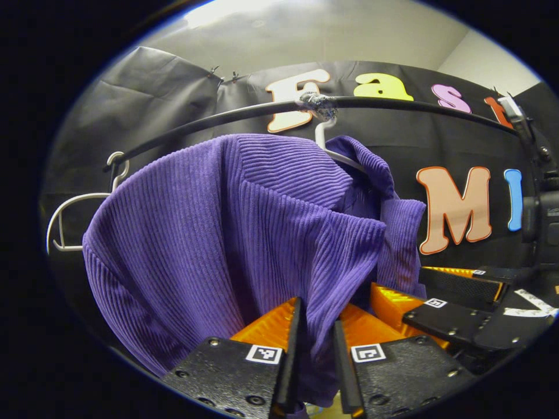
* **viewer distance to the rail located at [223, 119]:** 19.3 cm
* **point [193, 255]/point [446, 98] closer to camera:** point [193, 255]
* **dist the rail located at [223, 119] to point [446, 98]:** 85.7 cm
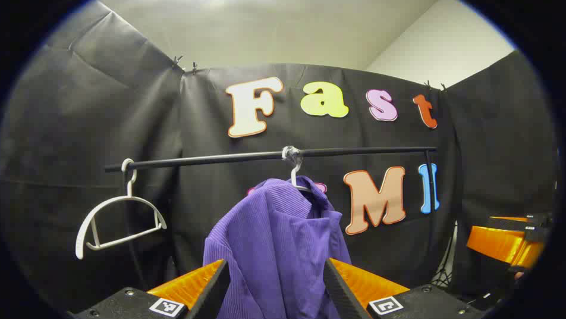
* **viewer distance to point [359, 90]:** 88.7 cm
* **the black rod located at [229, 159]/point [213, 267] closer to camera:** point [213, 267]
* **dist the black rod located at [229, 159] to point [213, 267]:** 24.8 cm
